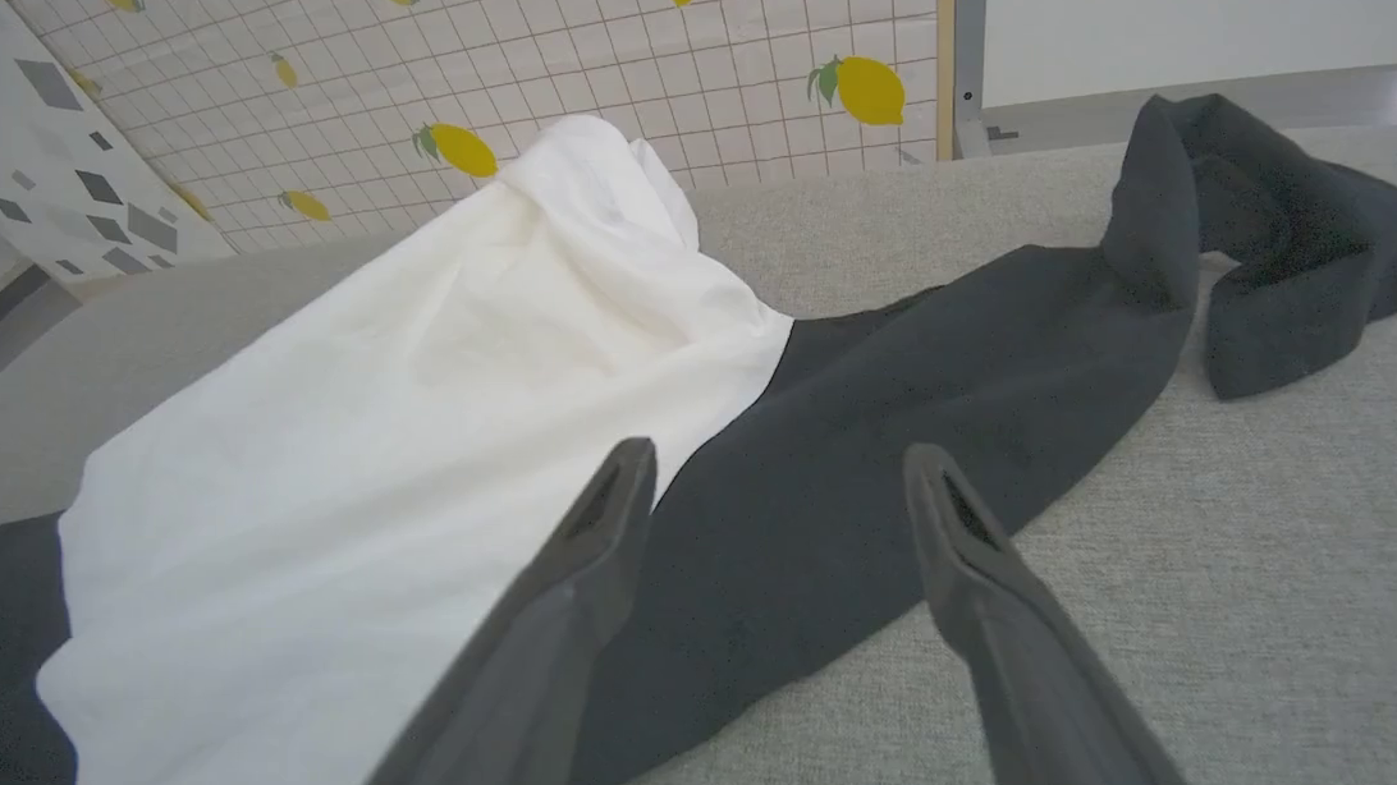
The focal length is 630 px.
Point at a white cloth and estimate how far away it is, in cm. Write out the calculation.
Pixel: (305, 526)
Opposite edges: (77, 774), (671, 179)
Apparent size = √((671 - 77)² + (774 - 179)²) = 841 px
Physical size ≈ 32.5 cm
Depth = focal length · physical size / apparent size = 630 · 32.5 / 841 = 24.3 cm
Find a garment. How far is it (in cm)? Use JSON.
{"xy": [1010, 368], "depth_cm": 22.6}
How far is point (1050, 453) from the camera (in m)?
0.21
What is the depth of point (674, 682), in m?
0.18
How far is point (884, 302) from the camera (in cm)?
27.0
